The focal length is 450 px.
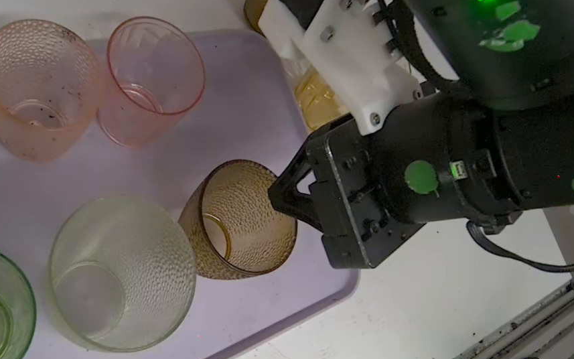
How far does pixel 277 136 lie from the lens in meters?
0.465

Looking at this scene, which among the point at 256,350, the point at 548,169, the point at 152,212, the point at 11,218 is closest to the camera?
the point at 548,169

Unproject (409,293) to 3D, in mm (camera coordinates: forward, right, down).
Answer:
(500, 125, 114)

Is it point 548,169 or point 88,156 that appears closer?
point 548,169

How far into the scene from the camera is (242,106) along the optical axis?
0.453m

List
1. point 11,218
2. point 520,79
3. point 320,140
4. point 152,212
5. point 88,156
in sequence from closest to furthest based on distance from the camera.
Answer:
point 520,79 → point 320,140 → point 152,212 → point 11,218 → point 88,156

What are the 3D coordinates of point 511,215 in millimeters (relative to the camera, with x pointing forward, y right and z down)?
(215, 93, 16)

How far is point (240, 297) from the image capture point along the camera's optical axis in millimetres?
383

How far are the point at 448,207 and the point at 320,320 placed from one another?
0.781ft

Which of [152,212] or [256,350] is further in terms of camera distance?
[256,350]

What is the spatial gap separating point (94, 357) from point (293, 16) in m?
0.248

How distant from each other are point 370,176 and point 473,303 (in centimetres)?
38.0

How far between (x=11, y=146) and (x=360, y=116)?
0.741 feet

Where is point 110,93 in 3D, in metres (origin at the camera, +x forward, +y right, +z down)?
(0.309, -0.125, -0.057)

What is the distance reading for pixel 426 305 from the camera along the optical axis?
508mm

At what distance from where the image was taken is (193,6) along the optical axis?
0.464 m

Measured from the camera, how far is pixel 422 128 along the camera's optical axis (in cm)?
21.7

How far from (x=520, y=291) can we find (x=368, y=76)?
472 millimetres

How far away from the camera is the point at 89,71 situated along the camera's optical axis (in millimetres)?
300

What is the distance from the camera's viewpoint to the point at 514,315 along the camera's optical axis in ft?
1.925

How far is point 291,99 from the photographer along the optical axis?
19.10 inches

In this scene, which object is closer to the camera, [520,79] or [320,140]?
[520,79]

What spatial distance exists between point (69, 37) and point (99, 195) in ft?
0.367
